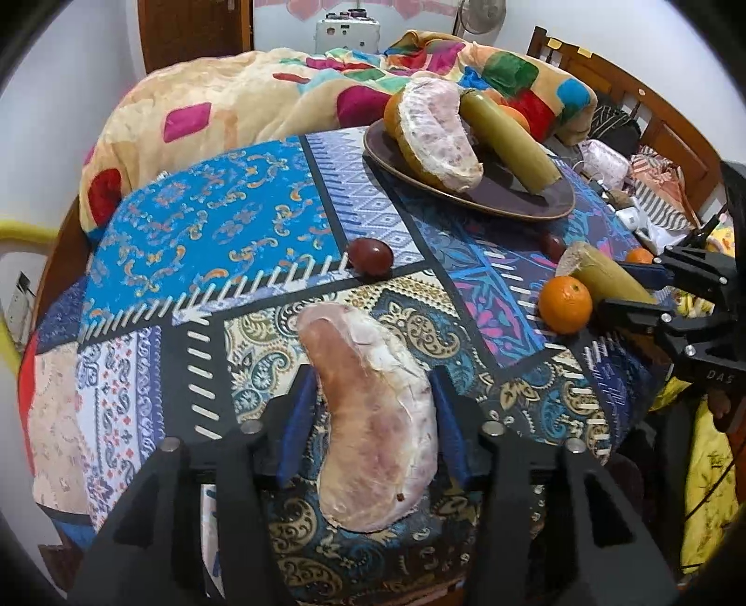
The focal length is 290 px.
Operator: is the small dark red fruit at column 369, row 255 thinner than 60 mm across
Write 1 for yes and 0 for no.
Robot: 1
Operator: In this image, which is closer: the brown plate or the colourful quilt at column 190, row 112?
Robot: the brown plate
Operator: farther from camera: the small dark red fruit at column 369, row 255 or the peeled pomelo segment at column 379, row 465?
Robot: the small dark red fruit
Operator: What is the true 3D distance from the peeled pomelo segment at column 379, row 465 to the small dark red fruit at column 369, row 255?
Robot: about 101 mm
